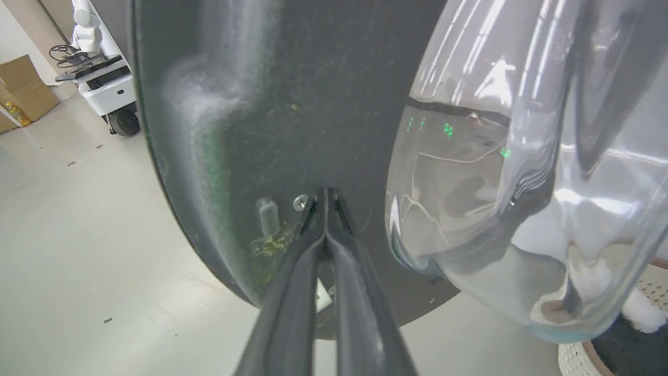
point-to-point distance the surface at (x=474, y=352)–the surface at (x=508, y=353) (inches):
2.3
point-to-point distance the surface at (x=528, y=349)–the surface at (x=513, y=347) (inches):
1.0
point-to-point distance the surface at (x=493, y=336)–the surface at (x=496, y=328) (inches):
0.7
